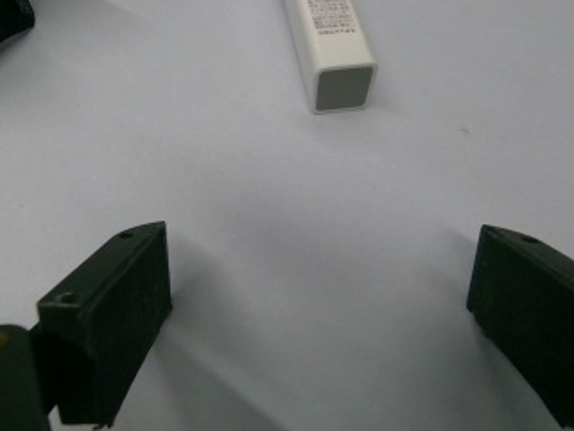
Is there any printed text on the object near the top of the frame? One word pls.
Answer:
Yes
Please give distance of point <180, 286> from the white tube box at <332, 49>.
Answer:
~3.2 inches
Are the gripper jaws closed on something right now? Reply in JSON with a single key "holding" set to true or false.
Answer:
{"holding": false}
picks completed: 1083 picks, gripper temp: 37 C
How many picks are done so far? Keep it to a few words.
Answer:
1083 picks
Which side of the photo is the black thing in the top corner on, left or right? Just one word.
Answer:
Left
